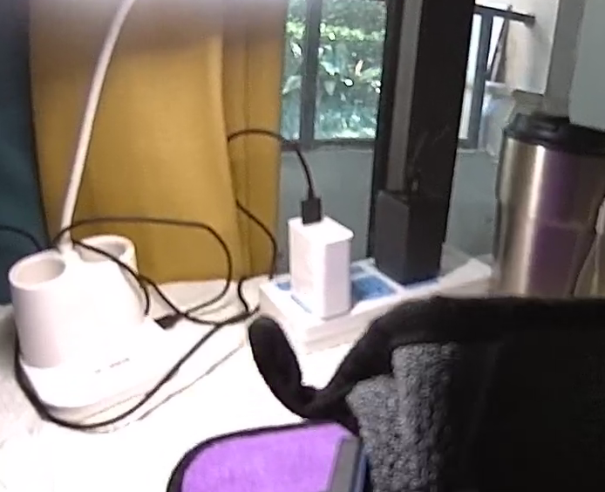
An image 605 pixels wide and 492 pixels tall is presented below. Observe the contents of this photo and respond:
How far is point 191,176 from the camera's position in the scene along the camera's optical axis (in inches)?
14.34

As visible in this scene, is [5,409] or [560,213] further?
[560,213]

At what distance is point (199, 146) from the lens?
1.165 ft

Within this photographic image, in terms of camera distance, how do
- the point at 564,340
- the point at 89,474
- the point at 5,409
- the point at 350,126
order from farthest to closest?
the point at 350,126 > the point at 5,409 > the point at 89,474 > the point at 564,340

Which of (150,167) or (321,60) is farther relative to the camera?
(321,60)

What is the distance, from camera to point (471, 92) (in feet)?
7.194

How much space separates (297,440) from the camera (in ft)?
0.908

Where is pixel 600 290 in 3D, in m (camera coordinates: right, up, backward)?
(0.218, -0.028, -0.351)

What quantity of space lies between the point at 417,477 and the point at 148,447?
0.701 ft

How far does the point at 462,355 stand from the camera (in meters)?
0.111

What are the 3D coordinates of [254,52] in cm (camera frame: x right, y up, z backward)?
(-3.7, 13.5, -35.8)

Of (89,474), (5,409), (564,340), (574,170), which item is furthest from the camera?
(574,170)

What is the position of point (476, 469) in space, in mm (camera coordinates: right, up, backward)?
(34, -45, -97)

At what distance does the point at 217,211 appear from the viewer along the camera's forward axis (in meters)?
0.383

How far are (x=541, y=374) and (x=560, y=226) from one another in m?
0.246

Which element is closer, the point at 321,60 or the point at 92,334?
the point at 92,334

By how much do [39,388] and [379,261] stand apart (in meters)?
0.270

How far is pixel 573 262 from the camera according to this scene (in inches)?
13.72

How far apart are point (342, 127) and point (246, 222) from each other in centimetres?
197.8

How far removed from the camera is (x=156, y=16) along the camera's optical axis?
0.302 metres

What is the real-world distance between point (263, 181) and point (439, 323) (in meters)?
0.301

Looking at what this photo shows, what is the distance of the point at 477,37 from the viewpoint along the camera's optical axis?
2.128 metres

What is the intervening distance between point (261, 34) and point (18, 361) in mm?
277
